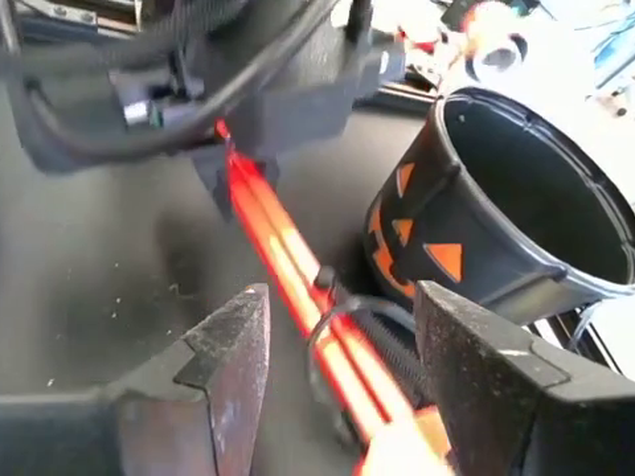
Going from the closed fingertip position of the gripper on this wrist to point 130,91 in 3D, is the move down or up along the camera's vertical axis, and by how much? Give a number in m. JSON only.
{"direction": "up", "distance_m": 0.078}

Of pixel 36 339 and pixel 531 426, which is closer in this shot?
pixel 531 426

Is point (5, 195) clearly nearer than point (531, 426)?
No

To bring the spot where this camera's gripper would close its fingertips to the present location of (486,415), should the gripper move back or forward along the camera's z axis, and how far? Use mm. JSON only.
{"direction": "back", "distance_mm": 35}

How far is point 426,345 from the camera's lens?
97 mm

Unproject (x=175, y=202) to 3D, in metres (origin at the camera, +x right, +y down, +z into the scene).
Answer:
(-0.108, -0.027, 0.321)

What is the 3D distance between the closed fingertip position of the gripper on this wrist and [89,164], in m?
0.124

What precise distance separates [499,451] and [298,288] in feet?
0.511

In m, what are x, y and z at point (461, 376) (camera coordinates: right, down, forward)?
(0.027, 0.026, 0.083)

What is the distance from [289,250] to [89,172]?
0.570ft

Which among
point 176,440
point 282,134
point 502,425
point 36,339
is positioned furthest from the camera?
point 36,339

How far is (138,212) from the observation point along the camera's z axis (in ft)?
0.992

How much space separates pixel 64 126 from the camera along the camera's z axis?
16.0 cm

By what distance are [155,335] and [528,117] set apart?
0.332 metres

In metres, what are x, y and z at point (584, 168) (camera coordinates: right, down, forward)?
(0.220, -0.058, 0.363)

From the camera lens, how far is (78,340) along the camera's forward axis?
0.239 meters

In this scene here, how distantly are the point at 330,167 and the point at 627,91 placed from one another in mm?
4502

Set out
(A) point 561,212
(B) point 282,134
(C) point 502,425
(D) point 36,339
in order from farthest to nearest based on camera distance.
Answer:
(A) point 561,212 → (D) point 36,339 → (B) point 282,134 → (C) point 502,425

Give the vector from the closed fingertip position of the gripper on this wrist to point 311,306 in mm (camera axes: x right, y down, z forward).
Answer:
(-9, 16, 107)

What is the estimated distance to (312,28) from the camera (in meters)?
0.156

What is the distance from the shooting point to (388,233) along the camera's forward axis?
31.7 cm

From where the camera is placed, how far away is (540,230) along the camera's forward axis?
39.0cm

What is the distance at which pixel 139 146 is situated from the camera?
0.170 meters

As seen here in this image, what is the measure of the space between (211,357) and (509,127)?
1.211 ft

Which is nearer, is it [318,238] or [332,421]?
[332,421]

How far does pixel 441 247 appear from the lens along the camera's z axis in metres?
0.280

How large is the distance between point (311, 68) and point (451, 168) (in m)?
0.132
